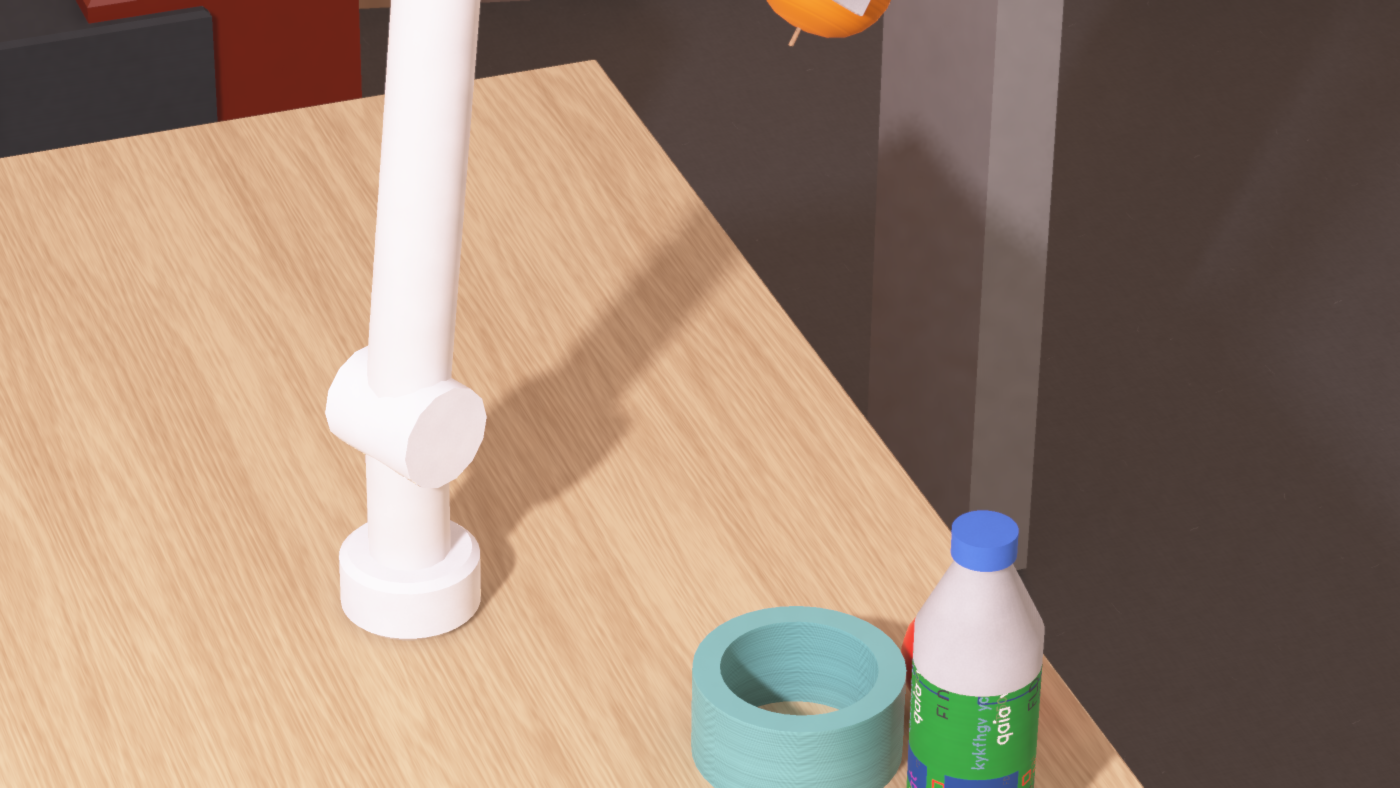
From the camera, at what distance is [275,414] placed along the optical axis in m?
2.347

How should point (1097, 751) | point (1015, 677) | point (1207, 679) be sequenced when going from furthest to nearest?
1. point (1207, 679)
2. point (1097, 751)
3. point (1015, 677)

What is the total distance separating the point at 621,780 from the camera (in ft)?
6.821

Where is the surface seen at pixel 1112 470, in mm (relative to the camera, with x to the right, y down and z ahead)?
(361, 67, 3797)

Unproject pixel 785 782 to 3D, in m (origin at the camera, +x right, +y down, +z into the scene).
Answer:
(0.040, 0.183, 2.050)

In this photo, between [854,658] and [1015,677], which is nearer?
[1015,677]

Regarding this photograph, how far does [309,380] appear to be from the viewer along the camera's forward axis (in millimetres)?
2377

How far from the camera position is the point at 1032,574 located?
3661 mm

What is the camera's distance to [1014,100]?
3.406m

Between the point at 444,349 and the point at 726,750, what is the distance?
0.787ft

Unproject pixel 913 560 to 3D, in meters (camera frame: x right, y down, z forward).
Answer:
(0.110, 0.086, 2.239)

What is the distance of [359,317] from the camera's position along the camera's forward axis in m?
2.433

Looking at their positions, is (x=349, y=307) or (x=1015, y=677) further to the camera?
(x=349, y=307)

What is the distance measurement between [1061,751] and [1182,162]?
7.268 feet

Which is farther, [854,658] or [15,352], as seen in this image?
[15,352]

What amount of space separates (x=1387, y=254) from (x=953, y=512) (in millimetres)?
687

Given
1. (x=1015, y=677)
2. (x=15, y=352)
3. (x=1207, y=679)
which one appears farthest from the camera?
(x=1207, y=679)

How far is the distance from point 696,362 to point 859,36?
2.114m

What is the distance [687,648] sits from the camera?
85.46 inches

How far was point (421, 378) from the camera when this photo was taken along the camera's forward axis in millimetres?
2107

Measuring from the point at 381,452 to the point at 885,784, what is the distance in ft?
0.964

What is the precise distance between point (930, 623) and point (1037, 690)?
0.203 feet

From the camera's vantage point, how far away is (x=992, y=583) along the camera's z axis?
1.949 m
